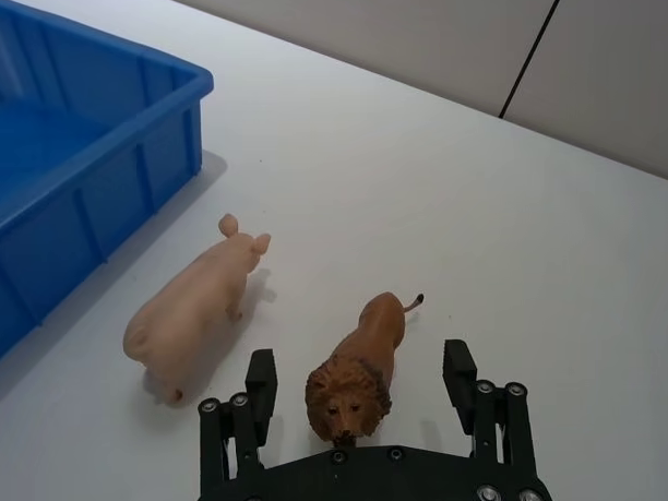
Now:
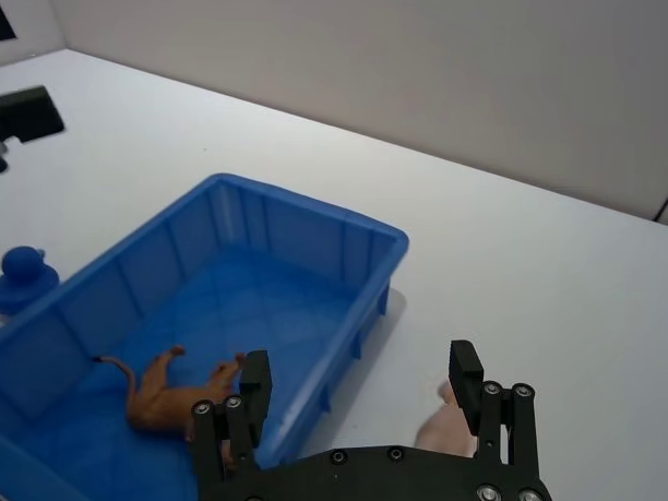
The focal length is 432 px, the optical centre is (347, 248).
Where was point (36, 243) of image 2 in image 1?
out of view
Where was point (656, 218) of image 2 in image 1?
[502, 115]
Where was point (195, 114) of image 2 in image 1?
out of view
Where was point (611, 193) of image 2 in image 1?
[463, 88]
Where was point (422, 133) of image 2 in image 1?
[280, 17]
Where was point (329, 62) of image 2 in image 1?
out of view
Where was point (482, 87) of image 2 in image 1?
out of view
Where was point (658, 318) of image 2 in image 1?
[484, 193]
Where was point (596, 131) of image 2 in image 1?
[448, 16]
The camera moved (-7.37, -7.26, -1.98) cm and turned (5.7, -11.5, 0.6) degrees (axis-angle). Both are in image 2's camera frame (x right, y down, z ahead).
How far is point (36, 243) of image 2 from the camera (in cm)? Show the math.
In image 1: out of view, so can't triangulate
Depth by eye ≈ 40.1 cm
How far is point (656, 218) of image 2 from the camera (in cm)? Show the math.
In image 1: (502, 115)
Lens distortion: small
With the camera's turn undone = (502, 115) rotated by (-5.7, 11.5, -0.6) degrees = (602, 148)
Parallax in y = 148 - 218 = -70 px
Pixels from centre = 148 - 248 = -100 px
Depth = (focal length × move down - pixels from centre × move ahead) / parallax = (432 × (-7.26) - (-100) × (-1.98)) / (-70) = (-3136.32 - 198) / (-70) = -3334.32 / (-70) = 47.6 cm
